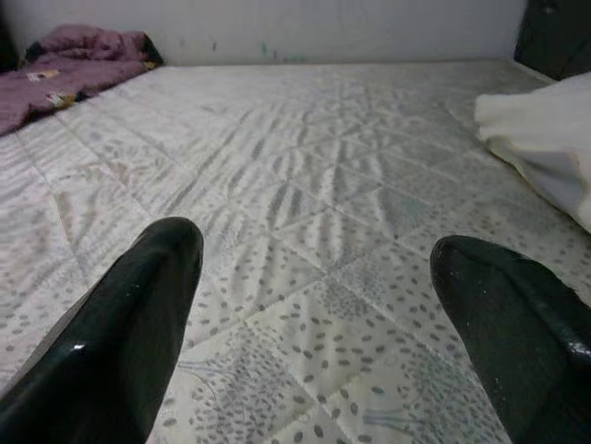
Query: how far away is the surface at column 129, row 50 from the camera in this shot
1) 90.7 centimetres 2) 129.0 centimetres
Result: 2)
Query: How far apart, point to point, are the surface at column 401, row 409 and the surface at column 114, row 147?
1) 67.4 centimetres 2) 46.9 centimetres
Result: 1)
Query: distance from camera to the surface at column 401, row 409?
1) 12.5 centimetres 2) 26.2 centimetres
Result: 2)
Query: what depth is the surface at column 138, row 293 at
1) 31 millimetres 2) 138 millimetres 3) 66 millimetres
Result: 3)
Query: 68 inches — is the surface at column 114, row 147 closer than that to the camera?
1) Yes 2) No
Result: 1)
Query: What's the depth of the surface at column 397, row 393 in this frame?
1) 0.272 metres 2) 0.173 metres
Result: 1)
